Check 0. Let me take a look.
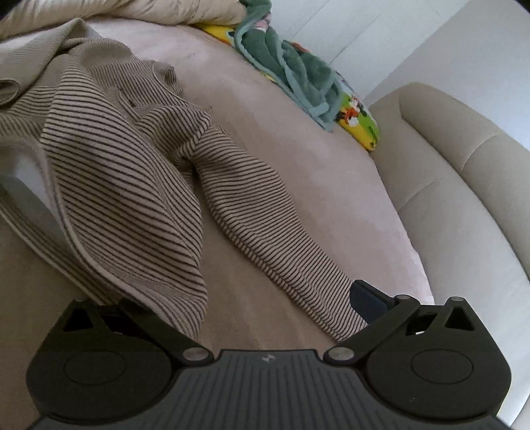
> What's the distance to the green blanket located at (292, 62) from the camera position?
76.9 cm
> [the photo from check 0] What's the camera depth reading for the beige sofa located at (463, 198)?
60.0 cm
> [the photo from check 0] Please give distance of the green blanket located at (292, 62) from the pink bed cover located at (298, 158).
58.6 cm
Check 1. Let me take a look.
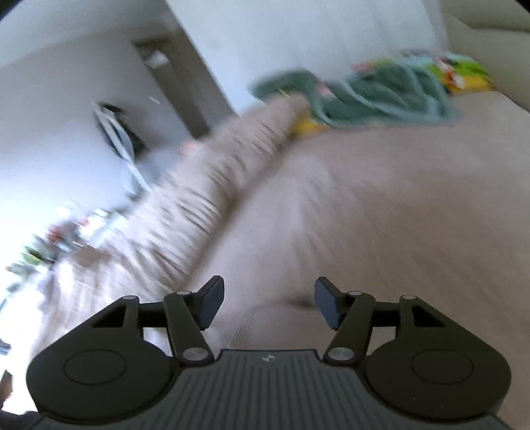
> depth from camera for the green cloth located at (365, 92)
76.7 cm
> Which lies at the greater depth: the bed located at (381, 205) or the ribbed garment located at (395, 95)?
the ribbed garment
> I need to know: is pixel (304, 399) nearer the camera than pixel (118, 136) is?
yes
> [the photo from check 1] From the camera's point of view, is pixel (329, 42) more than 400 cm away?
no
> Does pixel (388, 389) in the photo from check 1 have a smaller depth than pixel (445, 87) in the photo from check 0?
yes
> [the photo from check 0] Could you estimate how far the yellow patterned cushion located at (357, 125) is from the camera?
101.1 cm
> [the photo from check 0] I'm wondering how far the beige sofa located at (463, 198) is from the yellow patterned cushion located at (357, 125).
59.7 cm
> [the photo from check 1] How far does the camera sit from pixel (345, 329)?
6.8 cm
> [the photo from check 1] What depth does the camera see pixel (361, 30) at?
145.3 cm
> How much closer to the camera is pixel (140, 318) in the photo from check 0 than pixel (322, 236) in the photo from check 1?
41.7 cm
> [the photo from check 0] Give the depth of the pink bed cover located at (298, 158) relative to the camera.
44.8 cm
